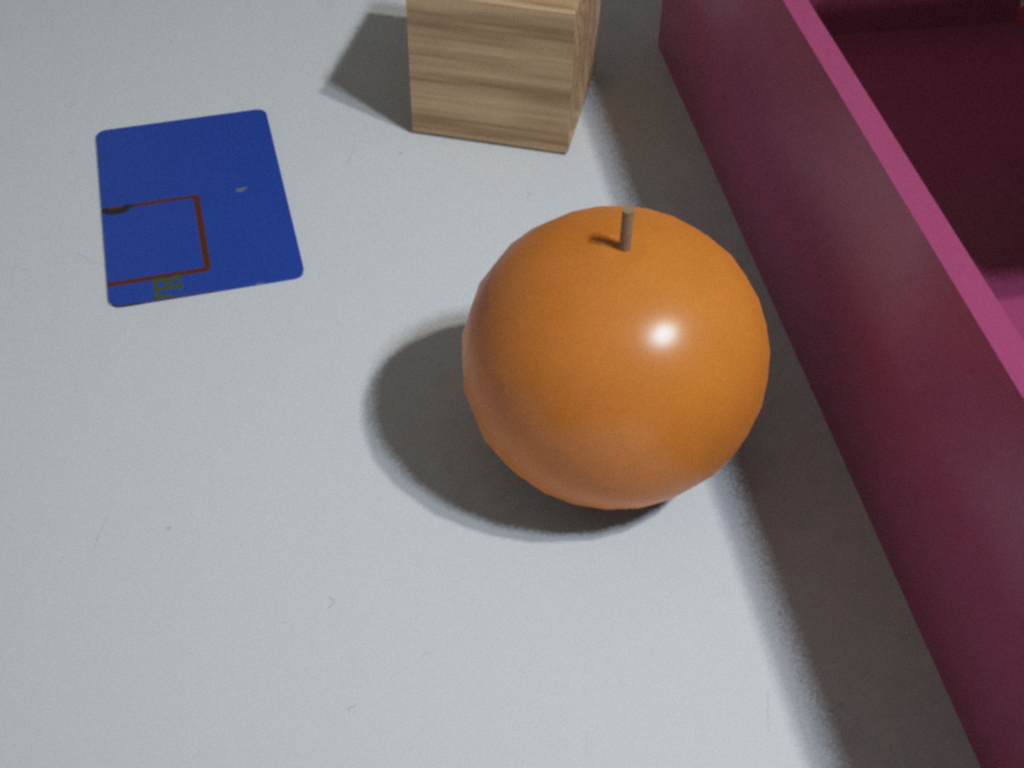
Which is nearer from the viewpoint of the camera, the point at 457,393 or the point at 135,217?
the point at 457,393

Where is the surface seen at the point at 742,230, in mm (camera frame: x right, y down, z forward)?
(68, -45, 376)

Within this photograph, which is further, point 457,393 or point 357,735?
point 457,393

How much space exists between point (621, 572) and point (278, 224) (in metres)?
0.155

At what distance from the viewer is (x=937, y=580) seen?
0.885 ft

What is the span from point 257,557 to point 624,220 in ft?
0.373

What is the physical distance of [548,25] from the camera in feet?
1.221

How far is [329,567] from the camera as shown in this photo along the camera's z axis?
0.291m

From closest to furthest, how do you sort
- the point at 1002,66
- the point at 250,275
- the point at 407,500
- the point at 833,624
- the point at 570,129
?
the point at 833,624 → the point at 407,500 → the point at 250,275 → the point at 570,129 → the point at 1002,66

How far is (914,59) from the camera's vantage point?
44.0cm

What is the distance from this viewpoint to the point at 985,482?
0.801 ft

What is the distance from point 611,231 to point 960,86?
0.211 metres

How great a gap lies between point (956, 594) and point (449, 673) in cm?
10.7

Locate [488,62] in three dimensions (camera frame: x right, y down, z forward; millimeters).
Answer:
(-7, -97, 385)

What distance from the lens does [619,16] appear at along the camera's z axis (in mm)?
463

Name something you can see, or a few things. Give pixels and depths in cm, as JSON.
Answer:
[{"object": "card", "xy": [193, 208], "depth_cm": 38.1}]

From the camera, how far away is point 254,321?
0.348m

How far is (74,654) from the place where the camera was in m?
0.274
